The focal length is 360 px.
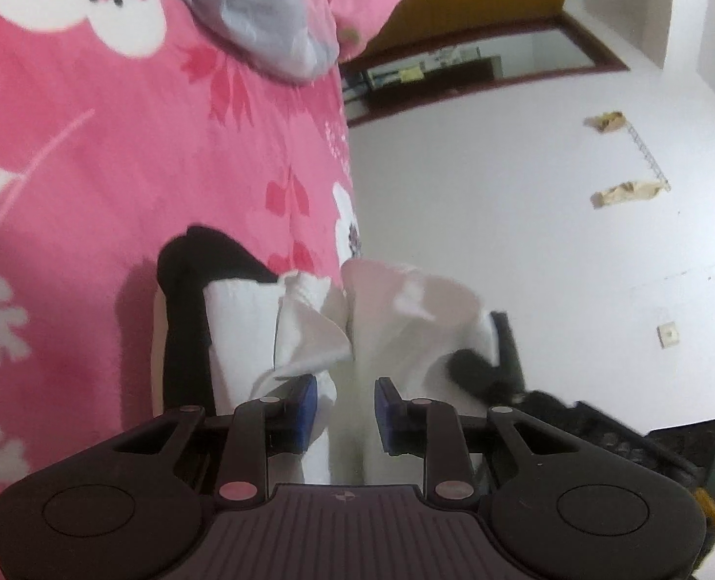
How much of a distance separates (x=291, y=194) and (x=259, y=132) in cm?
8.4

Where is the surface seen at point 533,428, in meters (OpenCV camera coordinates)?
(0.047, 0.036, 0.082)

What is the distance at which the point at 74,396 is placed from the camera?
0.389 feet

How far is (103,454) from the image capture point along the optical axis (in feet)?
0.200

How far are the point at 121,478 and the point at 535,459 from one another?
0.089 metres

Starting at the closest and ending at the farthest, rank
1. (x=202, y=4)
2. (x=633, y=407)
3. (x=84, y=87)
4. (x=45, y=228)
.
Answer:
(x=45, y=228), (x=84, y=87), (x=202, y=4), (x=633, y=407)

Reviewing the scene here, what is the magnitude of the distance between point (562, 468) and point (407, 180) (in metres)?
1.615

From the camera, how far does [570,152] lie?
4.321 ft

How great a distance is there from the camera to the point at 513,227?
130.2cm

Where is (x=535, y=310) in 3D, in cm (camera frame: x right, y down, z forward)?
(61.9, 6.7, 115.7)

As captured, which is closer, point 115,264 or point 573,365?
point 115,264

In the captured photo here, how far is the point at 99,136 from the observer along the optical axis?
159 mm

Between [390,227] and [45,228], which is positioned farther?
[390,227]

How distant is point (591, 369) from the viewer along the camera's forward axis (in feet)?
3.310

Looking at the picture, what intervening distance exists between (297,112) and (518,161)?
124.3cm

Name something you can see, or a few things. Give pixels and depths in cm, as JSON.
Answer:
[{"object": "distant shelf", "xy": [422, 71], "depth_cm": 276.6}]

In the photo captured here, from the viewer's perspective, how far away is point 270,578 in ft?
0.130

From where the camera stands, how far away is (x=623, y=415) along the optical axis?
905 millimetres
